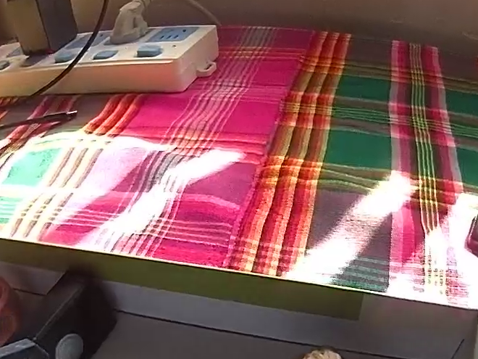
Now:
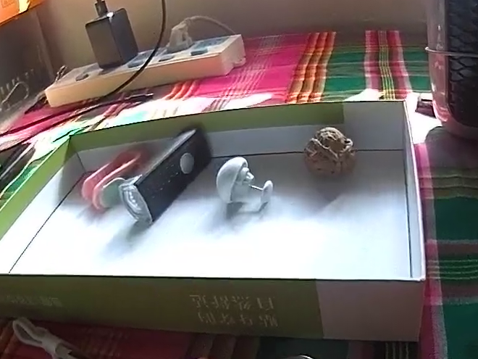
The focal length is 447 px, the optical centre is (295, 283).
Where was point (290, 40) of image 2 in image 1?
[285, 40]
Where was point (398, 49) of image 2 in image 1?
[439, 85]
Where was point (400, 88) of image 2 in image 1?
[444, 175]
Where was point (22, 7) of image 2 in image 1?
out of view
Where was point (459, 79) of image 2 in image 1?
out of view
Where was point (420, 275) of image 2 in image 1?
out of view
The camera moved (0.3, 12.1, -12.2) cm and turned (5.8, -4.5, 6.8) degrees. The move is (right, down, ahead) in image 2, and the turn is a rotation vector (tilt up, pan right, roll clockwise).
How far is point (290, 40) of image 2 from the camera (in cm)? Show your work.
Match in image 1: (285, 40)
Lens distortion: too large to triangulate
Estimated depth ≈ 48.3 cm
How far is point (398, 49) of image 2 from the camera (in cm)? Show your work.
Match in image 1: (439, 85)
Lens distortion: too large to triangulate
Estimated depth ≈ 42.3 cm
